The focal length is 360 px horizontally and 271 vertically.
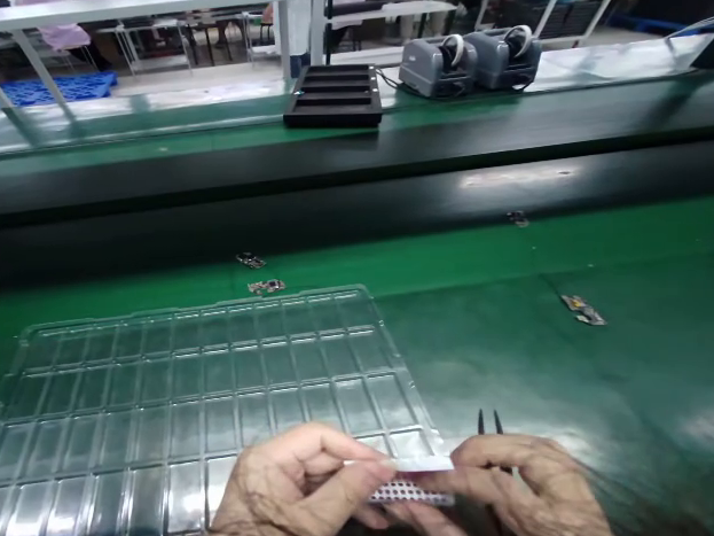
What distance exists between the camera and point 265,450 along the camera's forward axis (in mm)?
203

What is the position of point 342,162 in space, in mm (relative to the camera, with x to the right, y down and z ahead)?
(-33, -316, 804)

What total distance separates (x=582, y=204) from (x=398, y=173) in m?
0.284

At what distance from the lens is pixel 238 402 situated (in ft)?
1.111

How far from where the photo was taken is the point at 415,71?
3.008ft

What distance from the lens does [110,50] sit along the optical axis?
2839 millimetres

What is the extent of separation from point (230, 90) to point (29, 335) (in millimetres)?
961

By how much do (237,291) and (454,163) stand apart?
52.7 centimetres

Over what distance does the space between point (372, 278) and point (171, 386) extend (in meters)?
0.281

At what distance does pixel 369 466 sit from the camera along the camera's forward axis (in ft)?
0.724

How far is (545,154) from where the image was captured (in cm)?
78.1

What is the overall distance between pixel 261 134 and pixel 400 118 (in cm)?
32.6

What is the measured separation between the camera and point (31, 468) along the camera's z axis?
0.904ft

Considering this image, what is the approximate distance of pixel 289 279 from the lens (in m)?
0.470

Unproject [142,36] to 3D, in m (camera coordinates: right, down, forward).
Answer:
(-2.293, -3.377, 3.179)

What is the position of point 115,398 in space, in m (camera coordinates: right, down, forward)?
(-0.233, 0.170, 0.326)

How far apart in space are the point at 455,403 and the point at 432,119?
79.0cm

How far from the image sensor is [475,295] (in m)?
0.481
